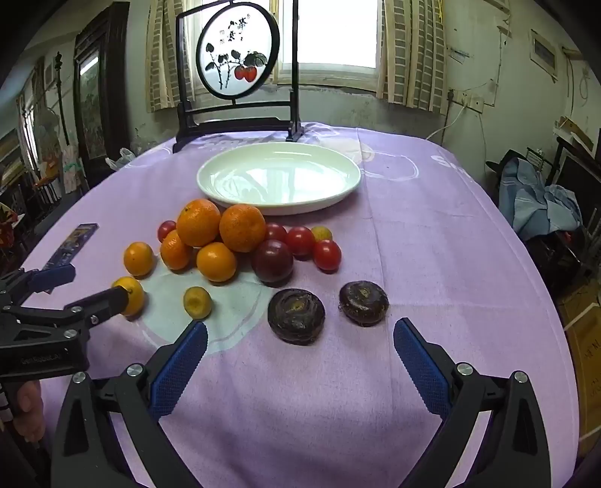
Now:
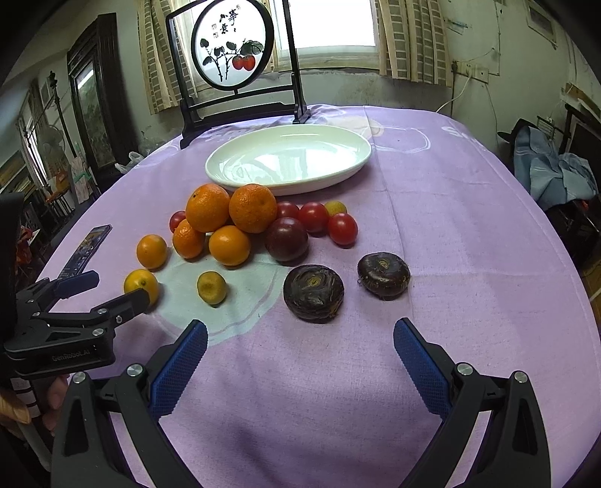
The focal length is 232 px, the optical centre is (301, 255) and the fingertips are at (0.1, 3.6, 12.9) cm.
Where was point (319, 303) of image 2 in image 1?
[301, 327]
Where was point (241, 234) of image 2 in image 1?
[229, 252]
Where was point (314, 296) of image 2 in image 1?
[297, 320]
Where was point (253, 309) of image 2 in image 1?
[236, 327]
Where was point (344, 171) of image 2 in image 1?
[333, 197]
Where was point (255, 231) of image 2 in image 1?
[243, 250]
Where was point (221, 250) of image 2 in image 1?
[209, 266]
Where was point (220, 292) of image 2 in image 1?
[205, 308]
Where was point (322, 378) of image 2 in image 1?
[301, 397]
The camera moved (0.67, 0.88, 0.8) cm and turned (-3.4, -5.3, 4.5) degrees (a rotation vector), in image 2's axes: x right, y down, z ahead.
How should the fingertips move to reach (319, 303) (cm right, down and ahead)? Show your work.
In image 1: (301, 327)
Lens distortion: small
Without the rotation = (301, 327) rotated by (3.4, 5.3, -4.5) degrees = (327, 311)
Shift in x = 327 - 319 = 8 px, too small to triangulate
Estimated depth ≈ 15.0 cm
Right of the camera = (x - centre x) * depth / focal length = (319 - 301) * 15.0 / 232 = 1.2 cm
Down from the camera = (y - centre y) * depth / focal length = (303 - 255) * 15.0 / 232 = 3.1 cm
Offset = (right, down, depth) - fingertips = (1.2, 3.1, 15.0) - (0.1, 3.6, 12.9) = (1.1, -0.5, 2.1) cm
Between the fingers? no
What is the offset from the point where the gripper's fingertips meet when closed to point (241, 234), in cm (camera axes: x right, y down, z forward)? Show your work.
In image 1: (229, 252)
Lens distortion: small
Without the rotation = (229, 252) rotated by (3.4, 5.3, -4.5) degrees = (251, 243)
Shift in x = 251 - 241 = 10 px
Pixels from centre = 251 - 301 = -50 px
Depth = (focal length * move right - pixels from centre * move ahead) / shift = (232 * 0.67 - (-50) * 0.8) / 10 = (155.44 - (-40)) / 10 = 195.44 / 10 = 19.5 cm
Right of the camera ≈ -5.2 cm
Down from the camera ≈ -1.9 cm
Offset = (right, down, depth) - fingertips = (-5.2, -1.9, 19.5) - (0.1, 3.6, 12.9) = (-5.3, -5.5, 6.6) cm
Between the fingers? no
